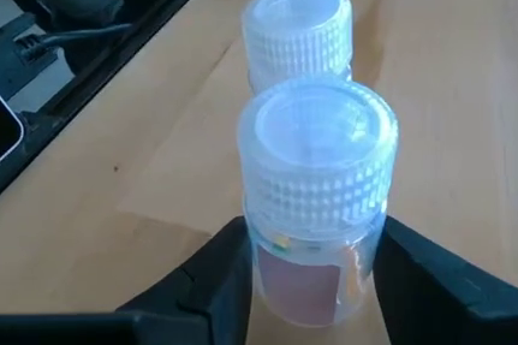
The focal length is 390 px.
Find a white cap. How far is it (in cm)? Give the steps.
Pixel: (297, 16)
Endpoints: (245, 42), (351, 21)
Size in the image = √((351 − 245)² + (42 − 21)²) = 108 px
Real size ≈ 3.0 cm
Distance from the camera = focal length × real size ÷ size in the image = 390 × 3.0 ÷ 108 = 10.8 cm
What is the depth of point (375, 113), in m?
0.079
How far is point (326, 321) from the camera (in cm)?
10.6
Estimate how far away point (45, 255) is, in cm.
13.3
